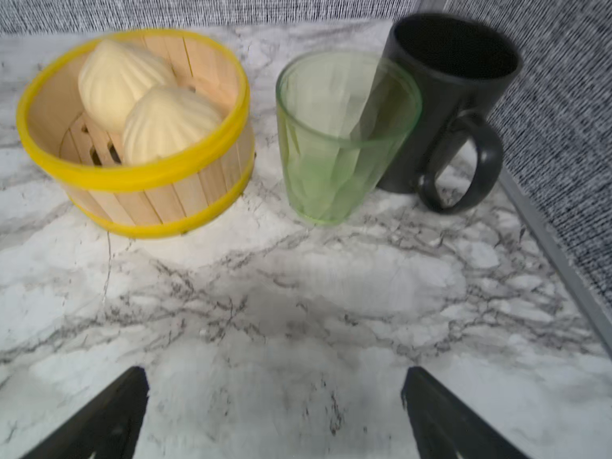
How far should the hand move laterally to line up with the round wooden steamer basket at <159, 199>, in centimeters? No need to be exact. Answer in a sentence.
The lateral offset of the round wooden steamer basket at <159, 199> from the gripper fingertips is 8 cm to the left.
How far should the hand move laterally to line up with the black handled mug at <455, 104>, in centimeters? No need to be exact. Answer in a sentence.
To line the gripper up with the black handled mug at <455, 104>, it needs to move 11 cm to the right.
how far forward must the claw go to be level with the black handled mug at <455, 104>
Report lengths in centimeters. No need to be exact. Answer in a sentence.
Measured along the approach axis, the fingertips are short of the black handled mug at <455, 104> by 12 cm.
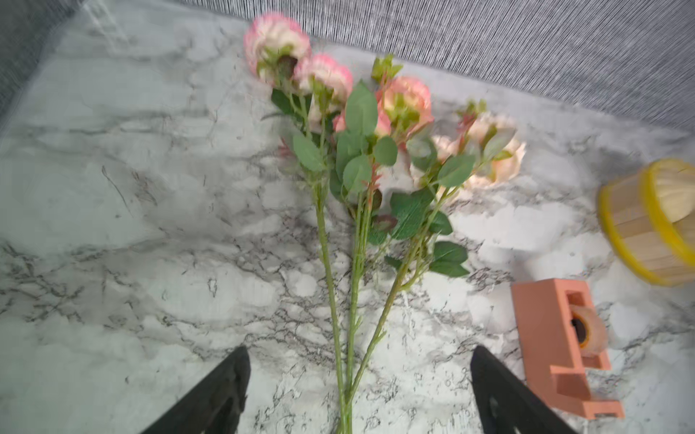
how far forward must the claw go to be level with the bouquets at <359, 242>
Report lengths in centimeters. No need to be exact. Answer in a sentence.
Measured along the approach axis, the fingertips are short of the bouquets at <359, 242> by 15 cm.
